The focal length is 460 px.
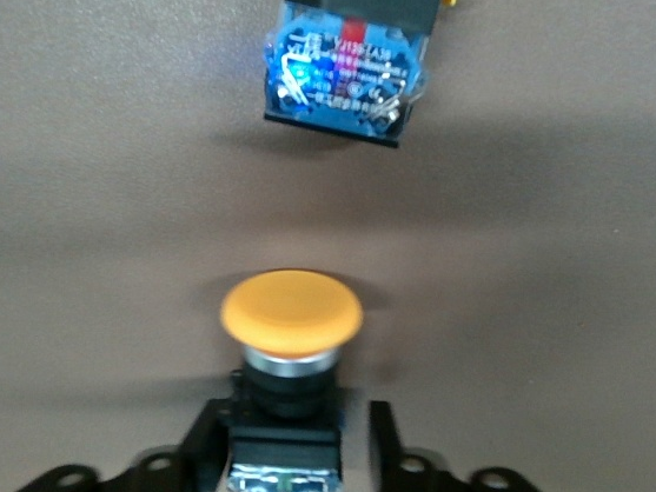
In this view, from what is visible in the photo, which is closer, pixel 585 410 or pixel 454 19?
pixel 454 19

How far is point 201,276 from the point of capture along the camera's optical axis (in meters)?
0.147

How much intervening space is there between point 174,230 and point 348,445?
10.1 cm

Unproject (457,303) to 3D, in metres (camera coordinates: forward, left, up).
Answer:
(0.150, -0.043, -0.019)

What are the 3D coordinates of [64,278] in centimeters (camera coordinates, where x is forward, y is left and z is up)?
(14.7, 8.5, -1.1)

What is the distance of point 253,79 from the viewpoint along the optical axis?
0.418 ft

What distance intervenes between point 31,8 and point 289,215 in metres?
0.087

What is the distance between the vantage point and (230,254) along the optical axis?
14.4 centimetres

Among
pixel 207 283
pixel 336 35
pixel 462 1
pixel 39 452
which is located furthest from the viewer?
pixel 39 452

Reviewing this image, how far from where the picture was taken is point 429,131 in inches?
5.20

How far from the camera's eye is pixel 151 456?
11.7 centimetres

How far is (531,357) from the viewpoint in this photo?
15.6cm

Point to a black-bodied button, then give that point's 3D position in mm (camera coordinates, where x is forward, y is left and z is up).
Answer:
[291, 331], at (114, 9, -21)

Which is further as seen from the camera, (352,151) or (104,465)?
(104,465)

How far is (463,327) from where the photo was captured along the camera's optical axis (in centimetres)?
15.3

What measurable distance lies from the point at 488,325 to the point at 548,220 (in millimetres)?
39

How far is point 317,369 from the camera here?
0.393ft

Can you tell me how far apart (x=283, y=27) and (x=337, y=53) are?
13 millimetres
